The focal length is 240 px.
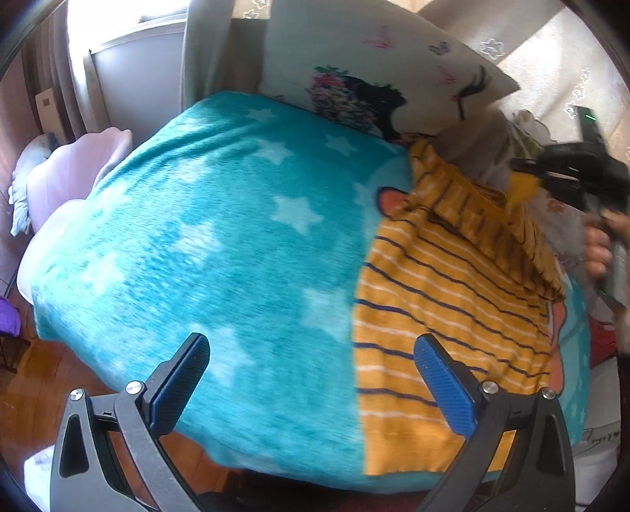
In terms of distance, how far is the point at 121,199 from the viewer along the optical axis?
225mm

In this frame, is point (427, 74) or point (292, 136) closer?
point (427, 74)

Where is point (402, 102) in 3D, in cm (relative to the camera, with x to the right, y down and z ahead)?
(13.7, -24.2, 28.8)

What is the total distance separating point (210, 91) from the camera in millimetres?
369

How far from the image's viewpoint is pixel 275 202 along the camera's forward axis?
0.269m

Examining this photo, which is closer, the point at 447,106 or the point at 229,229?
the point at 229,229

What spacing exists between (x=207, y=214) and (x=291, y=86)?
0.278m

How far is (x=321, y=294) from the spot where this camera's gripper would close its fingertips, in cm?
9.9

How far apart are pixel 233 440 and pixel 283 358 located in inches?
3.40

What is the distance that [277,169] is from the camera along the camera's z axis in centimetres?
29.6

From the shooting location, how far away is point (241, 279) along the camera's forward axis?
0.219m

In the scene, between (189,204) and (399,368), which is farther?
(189,204)

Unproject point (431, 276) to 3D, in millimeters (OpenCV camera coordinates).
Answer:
(141, 15, 261)

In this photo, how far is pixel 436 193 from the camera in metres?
0.303

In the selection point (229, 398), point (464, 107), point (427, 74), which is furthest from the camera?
point (464, 107)

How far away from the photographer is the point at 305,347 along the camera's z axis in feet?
0.663

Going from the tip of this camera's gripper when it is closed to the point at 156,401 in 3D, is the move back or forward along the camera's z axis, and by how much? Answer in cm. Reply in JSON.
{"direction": "back", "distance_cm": 7.0}

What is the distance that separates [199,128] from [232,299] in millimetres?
278

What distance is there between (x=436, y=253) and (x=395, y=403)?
19.1 cm

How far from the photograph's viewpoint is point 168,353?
0.561 feet

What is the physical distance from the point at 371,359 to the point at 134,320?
218 mm

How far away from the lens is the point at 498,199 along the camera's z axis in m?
0.386

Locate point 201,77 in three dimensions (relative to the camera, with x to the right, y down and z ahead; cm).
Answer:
(-21.6, -36.4, 33.2)

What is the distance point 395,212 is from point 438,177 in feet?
0.497

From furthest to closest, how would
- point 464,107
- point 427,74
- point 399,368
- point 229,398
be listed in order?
point 464,107 > point 427,74 > point 399,368 > point 229,398

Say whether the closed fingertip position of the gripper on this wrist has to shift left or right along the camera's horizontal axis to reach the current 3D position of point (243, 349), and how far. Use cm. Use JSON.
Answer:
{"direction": "left", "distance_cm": 5.7}

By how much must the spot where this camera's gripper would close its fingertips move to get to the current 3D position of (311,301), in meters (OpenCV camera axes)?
(0.000, 0.000, 0.093)
